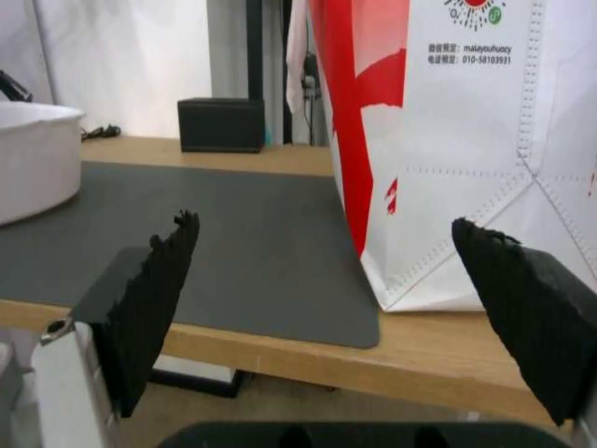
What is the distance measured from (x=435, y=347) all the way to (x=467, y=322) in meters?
0.042

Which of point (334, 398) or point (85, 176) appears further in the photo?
point (334, 398)

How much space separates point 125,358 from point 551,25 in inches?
10.91

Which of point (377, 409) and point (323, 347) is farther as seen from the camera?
point (377, 409)

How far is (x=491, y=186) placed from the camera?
22.6 cm

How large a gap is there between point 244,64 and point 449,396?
104.6 centimetres

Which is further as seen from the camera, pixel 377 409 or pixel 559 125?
pixel 377 409

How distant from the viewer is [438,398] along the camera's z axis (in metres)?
0.198

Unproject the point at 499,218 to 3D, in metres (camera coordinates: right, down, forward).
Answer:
(0.152, -0.002, 0.229)

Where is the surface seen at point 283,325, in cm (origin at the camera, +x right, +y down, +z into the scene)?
(-1.2, 6.0, 23.9)

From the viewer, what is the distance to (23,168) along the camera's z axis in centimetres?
39.2

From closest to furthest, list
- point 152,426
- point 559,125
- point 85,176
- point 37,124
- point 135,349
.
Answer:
1. point 135,349
2. point 559,125
3. point 37,124
4. point 85,176
5. point 152,426

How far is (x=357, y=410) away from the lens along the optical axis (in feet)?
3.991

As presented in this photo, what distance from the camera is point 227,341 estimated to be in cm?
22.7

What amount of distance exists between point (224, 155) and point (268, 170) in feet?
0.580

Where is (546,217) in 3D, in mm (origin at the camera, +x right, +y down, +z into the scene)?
(186, -3, 228)

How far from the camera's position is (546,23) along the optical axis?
0.203 metres

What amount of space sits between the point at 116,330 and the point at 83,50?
1.115 meters

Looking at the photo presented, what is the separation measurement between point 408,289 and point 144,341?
203 mm

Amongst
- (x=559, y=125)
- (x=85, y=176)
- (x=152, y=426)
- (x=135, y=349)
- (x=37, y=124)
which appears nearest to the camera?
(x=135, y=349)

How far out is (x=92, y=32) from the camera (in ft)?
2.943

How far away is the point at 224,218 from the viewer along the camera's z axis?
412 mm

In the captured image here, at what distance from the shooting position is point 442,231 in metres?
0.235
